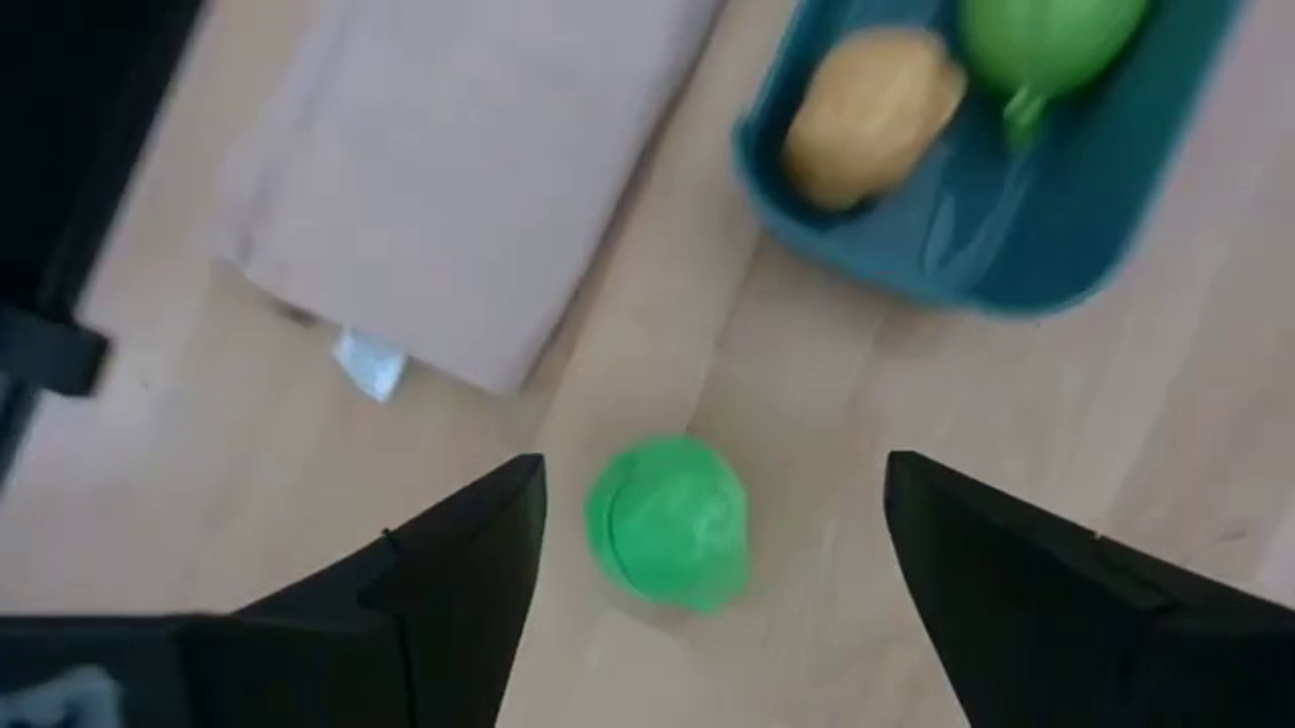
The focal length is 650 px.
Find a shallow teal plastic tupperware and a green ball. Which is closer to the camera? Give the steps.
Shallow teal plastic tupperware: pixel (1000, 235), depth ≈ 20.8 cm
Green ball: pixel (668, 496), depth ≈ 17.6 cm
Comparison: 17.6 < 20.8
Answer: green ball
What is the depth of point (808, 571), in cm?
21.5
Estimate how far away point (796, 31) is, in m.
0.187
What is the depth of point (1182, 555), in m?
0.206
